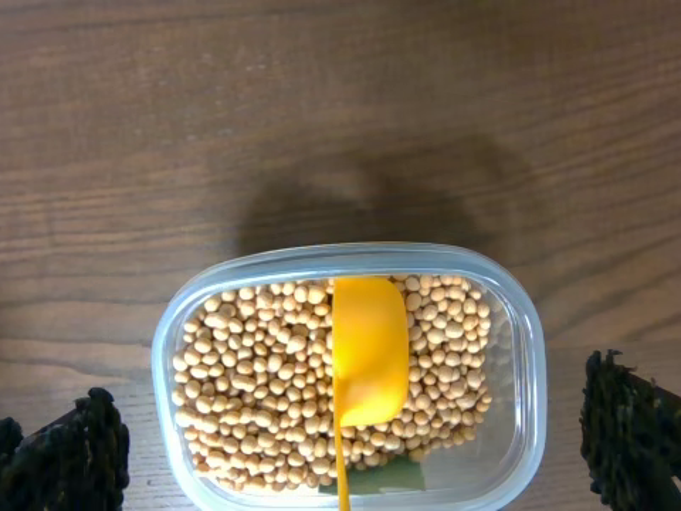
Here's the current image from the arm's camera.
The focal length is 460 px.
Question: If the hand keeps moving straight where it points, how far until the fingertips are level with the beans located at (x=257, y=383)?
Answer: 87 mm

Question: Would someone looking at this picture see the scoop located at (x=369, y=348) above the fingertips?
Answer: yes

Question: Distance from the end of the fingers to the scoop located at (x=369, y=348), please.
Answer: 101 mm

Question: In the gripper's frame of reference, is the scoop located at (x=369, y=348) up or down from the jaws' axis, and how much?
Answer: down: 47 mm

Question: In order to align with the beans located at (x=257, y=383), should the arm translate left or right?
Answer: left

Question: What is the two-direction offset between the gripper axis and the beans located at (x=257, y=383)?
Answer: left: 35 mm and down: 64 mm

